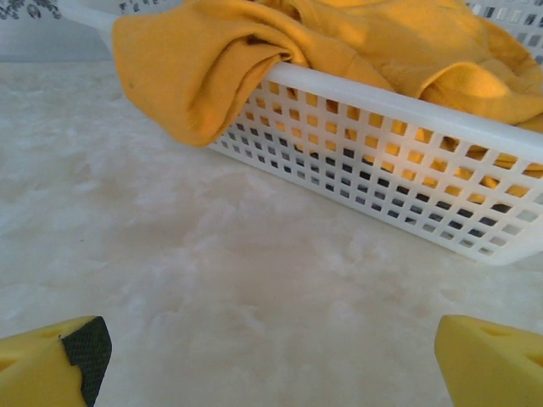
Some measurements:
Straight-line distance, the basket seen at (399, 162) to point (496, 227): 0.059 meters.
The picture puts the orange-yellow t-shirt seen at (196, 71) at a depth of 0.144 meters.
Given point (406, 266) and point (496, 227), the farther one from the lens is point (406, 266).
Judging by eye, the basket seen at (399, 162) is 0.160 meters from the camera.
